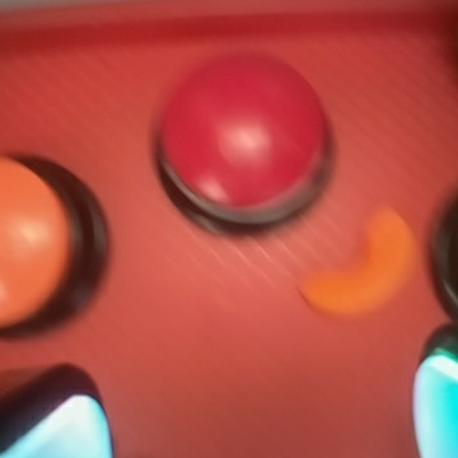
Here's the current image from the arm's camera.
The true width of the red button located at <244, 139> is 7 centimeters.
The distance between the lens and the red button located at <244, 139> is 17 centimeters.
